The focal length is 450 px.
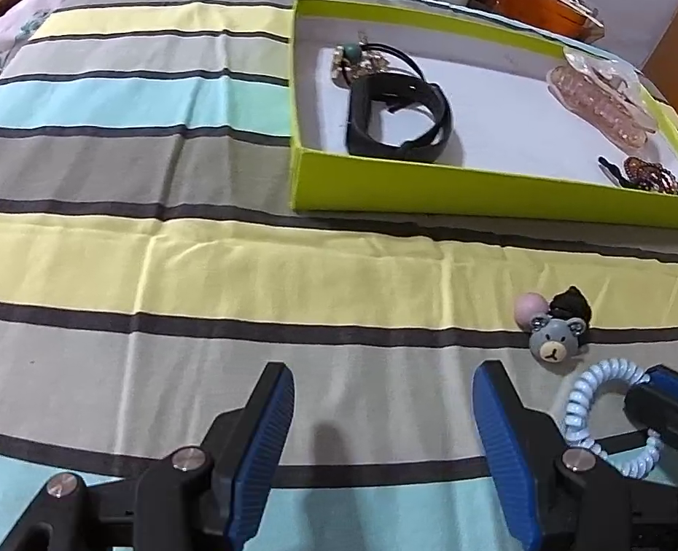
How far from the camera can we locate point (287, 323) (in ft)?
0.533

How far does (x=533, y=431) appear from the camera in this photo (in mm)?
86

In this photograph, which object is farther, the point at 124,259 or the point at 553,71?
the point at 553,71

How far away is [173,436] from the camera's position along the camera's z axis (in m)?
0.134

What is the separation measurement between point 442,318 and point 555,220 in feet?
0.311

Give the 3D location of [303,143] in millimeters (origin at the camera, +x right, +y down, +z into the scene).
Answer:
(-18, -63, 209)

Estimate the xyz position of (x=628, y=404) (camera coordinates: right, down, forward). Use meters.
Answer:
(0.121, 0.057, 0.157)

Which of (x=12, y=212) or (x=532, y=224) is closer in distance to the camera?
(x=12, y=212)

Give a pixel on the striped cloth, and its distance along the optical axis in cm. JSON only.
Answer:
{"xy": [133, 265], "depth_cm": 16.3}

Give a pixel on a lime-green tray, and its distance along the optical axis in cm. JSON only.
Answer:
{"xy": [490, 192], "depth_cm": 18.7}

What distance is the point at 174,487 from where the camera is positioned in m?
0.072

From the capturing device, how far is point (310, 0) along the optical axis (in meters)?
0.240

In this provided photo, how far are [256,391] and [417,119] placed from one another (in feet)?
0.597

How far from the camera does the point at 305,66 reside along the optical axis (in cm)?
24.6

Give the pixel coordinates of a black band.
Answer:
[399, 115]

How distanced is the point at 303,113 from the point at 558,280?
15.2 cm

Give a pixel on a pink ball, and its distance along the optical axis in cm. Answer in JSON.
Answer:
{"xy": [530, 308], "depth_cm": 17.3}

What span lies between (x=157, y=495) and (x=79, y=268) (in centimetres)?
12.1

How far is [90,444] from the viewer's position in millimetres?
126

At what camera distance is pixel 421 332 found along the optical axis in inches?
6.66

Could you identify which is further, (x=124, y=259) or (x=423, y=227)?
(x=423, y=227)
